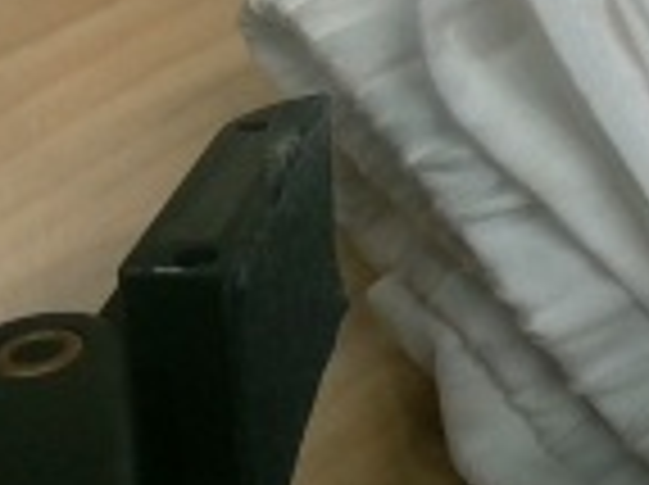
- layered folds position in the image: (560, 260)
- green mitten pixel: no green mitten in this image
